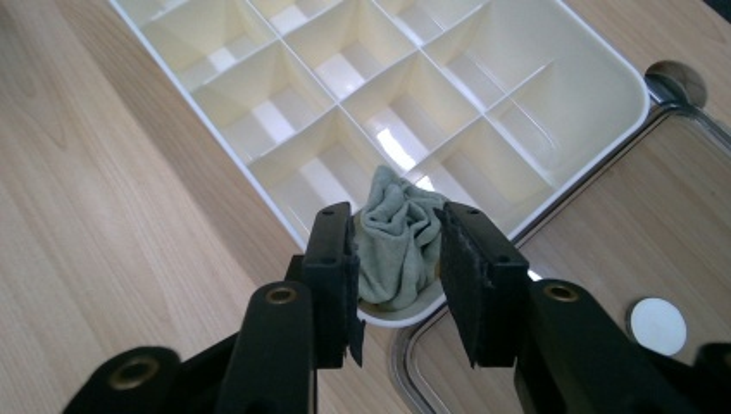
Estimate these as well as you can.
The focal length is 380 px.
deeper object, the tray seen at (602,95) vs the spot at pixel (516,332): the tray seen at (602,95)
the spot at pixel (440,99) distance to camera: 0.24 meters
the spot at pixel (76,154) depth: 0.25 meters
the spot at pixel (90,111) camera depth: 0.26 meters
